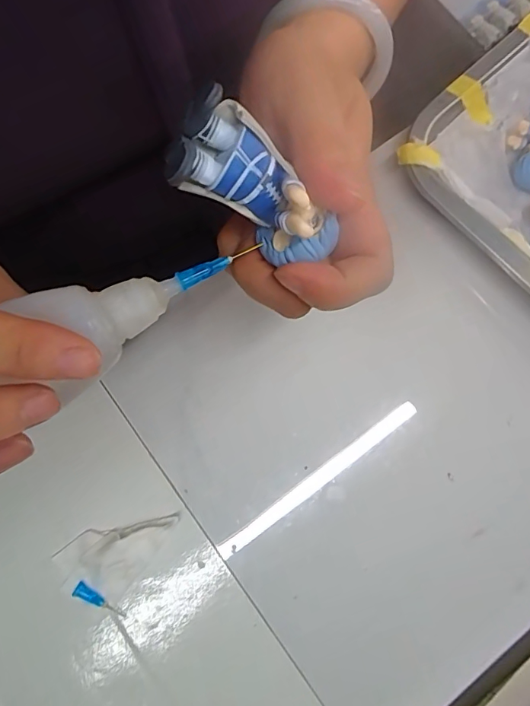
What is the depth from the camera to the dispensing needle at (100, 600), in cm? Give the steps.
Edge pixels: (72, 591), (126, 613)
Physical size across the line of sight ≈ 3.1 cm
Apparent size = √((126 - 72)² + (613 - 591)²) = 58 px
Focal length ≈ 460 px
Depth = focal length · physical size / apparent size = 460 · 3.1 / 58 = 24.6 cm
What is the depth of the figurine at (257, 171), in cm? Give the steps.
Edge pixels: (185, 119), (330, 255)
Physical size across the line of sight ≈ 6.0 cm
Apparent size = √((330 - 185)² + (255 - 119)²) = 199 px
Depth = focal length · physical size / apparent size = 460 · 6.0 / 199 = 13.9 cm
